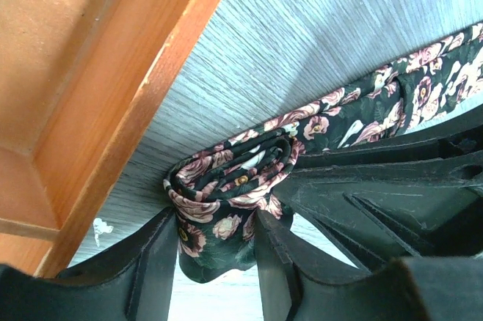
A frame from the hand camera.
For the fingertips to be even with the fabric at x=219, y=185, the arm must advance 0.007 meters.
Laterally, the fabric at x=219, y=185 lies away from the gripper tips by 0.002 meters to the right.
